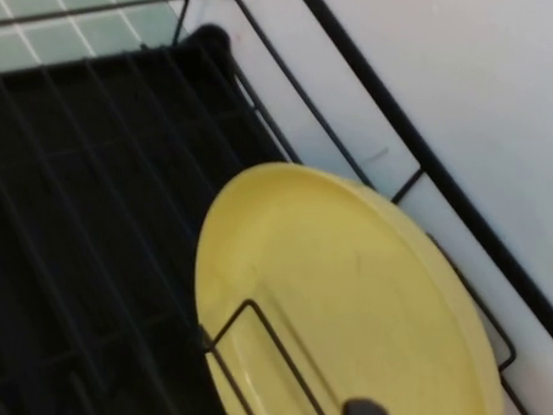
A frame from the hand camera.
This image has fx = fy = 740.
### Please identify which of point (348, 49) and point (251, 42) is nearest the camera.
Point (348, 49) is closer.

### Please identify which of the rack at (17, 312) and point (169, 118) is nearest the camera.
The rack at (17, 312) is closer.

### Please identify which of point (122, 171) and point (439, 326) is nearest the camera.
Point (439, 326) is closer.

